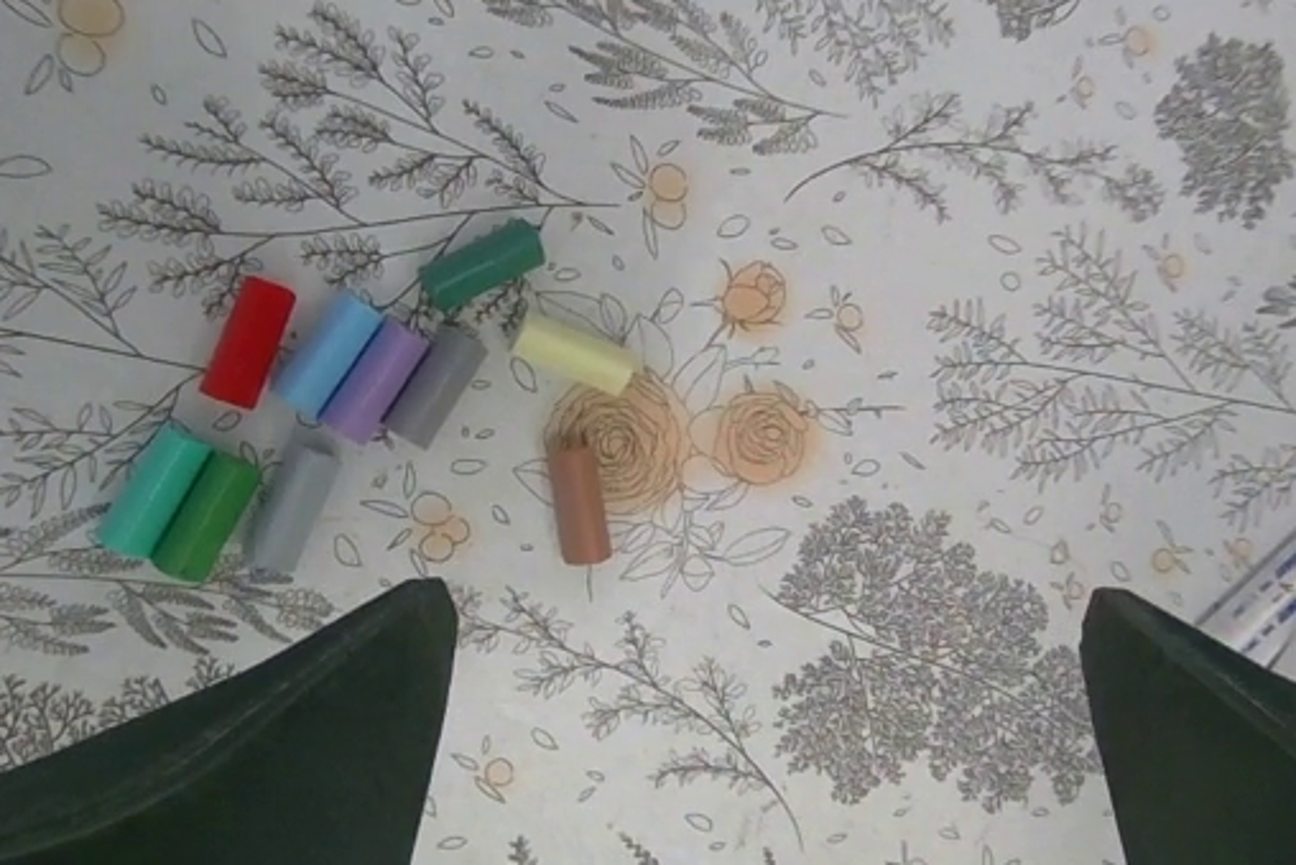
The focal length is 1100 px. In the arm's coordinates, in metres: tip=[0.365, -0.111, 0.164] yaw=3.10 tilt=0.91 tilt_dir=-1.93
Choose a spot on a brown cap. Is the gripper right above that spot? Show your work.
Brown cap: at (572, 463)
Spot straight below the gripper: (573, 534)
Offset right in the picture ≈ 0.000 m
Offset up in the picture ≈ 0.019 m
Picture right, in the arm's axes = (cos(yaw), sin(yaw)) = (cos(3.10), sin(3.10)) = (-0.999, 0.042)
Picture up, in the arm's axes = (-sin(yaw), cos(yaw)) = (-0.042, -0.999)
Move = offset right × picture right + offset up × picture up = 0.000 × (-0.999, 0.042) + 0.019 × (-0.042, -0.999) = (-0.001, -0.019) m
Target = tip + move = (0.365, -0.111) + (-0.001, -0.019) = (0.364, -0.130) m
Length of the move = √((-0.001)² + (-0.019)²) = 0.019 m
Lined up (within 0.02 m)? 0.019 < 0.02, so yes
